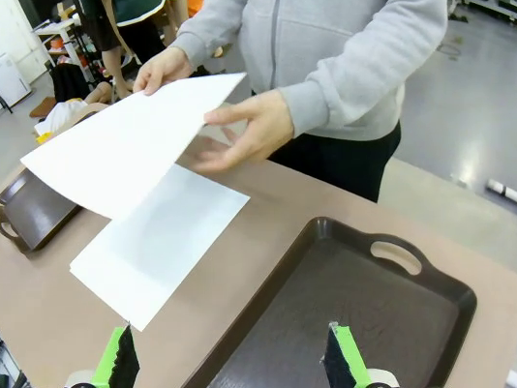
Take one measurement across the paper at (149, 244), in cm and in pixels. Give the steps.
Physical size ≈ 29.6 cm
Opposite edges: (103, 300), (205, 178)
Apparent size = √((205 − 103)² + (300 − 178)²) = 159 px
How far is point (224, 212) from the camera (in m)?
0.614
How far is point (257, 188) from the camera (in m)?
0.630
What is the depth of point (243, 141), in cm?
43.9
